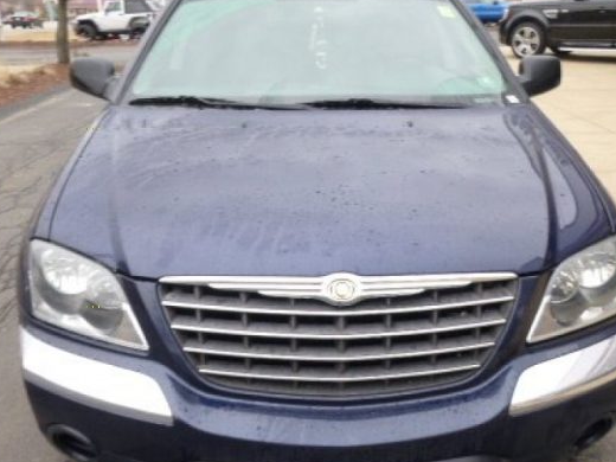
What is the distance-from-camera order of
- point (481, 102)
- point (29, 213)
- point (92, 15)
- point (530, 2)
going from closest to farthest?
1. point (481, 102)
2. point (29, 213)
3. point (530, 2)
4. point (92, 15)

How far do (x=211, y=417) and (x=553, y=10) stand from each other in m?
15.0

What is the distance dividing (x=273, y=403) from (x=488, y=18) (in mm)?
35426

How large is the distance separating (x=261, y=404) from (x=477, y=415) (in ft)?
1.86

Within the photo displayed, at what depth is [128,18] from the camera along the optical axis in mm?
32215

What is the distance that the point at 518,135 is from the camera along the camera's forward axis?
104 inches

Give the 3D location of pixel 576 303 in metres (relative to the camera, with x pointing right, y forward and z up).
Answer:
(0.77, 2.05, -0.21)

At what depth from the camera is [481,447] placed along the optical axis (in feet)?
6.12

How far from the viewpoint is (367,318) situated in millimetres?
1888

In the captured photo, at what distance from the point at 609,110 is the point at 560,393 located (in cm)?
820

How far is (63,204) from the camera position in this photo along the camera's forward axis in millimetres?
2230

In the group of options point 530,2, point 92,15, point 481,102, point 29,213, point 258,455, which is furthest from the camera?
point 92,15

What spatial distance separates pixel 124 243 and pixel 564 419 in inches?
51.4

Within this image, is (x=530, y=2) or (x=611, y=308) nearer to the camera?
(x=611, y=308)

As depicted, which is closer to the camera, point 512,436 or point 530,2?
point 512,436

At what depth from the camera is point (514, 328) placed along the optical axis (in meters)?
1.94

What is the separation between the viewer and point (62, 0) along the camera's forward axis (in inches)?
713

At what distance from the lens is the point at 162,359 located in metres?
1.94

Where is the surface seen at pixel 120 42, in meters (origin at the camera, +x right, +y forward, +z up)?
(-8.18, 31.87, 8.23)

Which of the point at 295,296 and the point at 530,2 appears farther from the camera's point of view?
the point at 530,2

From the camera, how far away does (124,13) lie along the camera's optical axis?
32.5 metres

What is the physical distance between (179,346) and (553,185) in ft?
4.15

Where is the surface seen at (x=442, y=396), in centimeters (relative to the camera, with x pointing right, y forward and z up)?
(36, 191, -44)
